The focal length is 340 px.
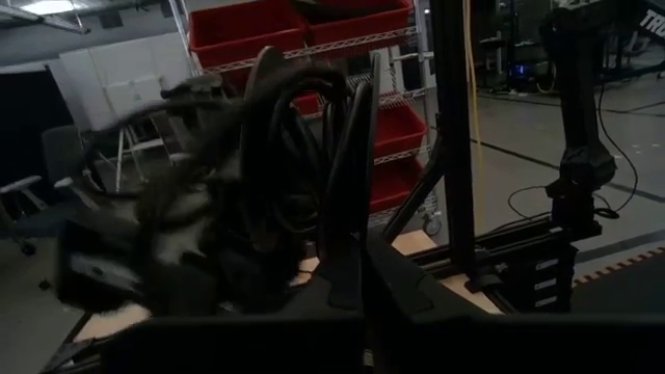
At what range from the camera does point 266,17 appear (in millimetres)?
1670

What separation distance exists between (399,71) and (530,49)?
3.556 meters

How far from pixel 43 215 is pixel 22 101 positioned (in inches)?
66.25

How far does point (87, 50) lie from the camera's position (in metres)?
3.778

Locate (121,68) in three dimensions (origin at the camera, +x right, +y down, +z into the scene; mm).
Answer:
(-2506, -1428, 3909)

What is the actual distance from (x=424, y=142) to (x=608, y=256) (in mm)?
1048

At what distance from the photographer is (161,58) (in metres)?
4.009

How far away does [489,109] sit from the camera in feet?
15.692

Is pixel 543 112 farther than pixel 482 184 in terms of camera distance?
Yes

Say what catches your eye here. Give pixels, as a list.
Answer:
- thin black cord (296,147)

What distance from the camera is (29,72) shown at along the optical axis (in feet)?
11.122

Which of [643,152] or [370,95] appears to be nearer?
[370,95]

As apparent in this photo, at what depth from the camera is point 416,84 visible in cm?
211.2

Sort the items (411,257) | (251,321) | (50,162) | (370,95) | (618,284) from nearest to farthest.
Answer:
(251,321), (370,95), (411,257), (618,284), (50,162)

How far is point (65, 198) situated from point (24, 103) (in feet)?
5.340

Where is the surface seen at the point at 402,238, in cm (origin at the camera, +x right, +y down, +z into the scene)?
(15.0, 10.8, 74.3)

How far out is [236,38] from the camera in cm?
166.5

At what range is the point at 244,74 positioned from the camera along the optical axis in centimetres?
167.0
